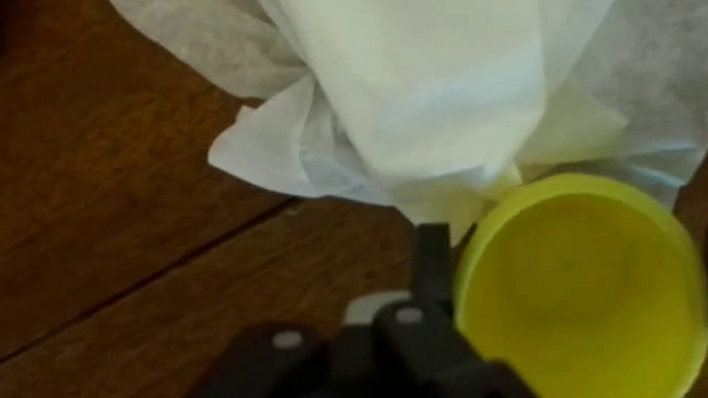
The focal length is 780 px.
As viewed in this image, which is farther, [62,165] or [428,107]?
[62,165]

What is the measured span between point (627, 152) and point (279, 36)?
0.09 m

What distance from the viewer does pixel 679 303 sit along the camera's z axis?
0.520 ft

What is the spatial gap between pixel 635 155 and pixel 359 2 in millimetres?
75

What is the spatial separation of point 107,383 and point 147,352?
0.054 feet

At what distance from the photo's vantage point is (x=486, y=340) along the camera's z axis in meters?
0.17

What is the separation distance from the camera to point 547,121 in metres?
0.18

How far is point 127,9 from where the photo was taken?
189 millimetres

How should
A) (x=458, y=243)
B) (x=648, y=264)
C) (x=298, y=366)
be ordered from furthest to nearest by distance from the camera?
(x=458, y=243)
(x=648, y=264)
(x=298, y=366)

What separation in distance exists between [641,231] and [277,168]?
8.5 centimetres

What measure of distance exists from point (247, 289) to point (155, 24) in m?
0.07

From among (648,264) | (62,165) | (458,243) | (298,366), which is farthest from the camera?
(62,165)

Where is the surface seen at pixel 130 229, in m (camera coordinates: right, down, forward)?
(-0.058, 0.008, 0.214)

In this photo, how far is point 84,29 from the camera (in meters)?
0.20

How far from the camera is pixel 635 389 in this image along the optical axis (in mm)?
161

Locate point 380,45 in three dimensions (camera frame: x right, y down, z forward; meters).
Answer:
(0.006, -0.033, 0.167)

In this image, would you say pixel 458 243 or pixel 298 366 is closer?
pixel 298 366

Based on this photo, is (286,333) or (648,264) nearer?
(286,333)

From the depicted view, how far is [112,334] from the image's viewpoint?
0.740 ft

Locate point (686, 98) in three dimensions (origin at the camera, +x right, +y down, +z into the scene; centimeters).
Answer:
(7.7, -2.3, 17.4)

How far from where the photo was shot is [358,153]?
177 mm

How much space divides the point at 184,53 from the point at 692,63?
0.393 ft

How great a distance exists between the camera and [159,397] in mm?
230
